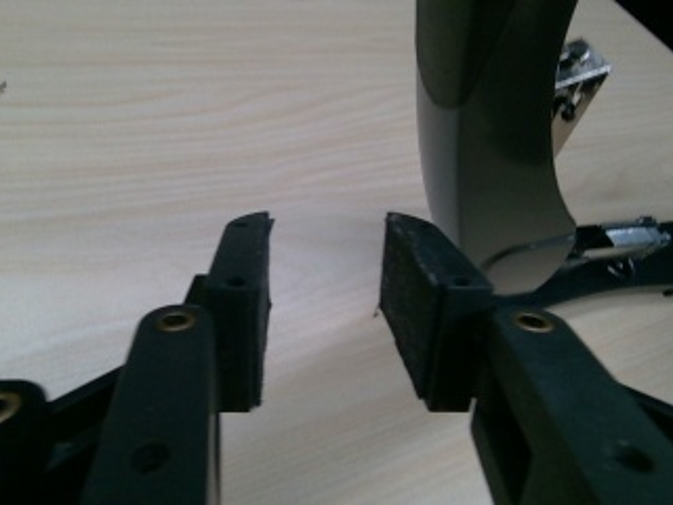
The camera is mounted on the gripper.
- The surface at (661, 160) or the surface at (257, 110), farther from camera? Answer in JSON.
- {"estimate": "surface at (661, 160)"}
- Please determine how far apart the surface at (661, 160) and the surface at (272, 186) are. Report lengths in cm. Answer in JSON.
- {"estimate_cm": 35.9}
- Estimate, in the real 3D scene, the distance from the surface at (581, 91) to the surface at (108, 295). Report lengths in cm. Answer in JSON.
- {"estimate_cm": 19.1}
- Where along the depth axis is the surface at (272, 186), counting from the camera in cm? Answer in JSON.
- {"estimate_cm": 26.0}
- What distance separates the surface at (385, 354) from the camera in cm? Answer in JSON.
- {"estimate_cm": 22.6}
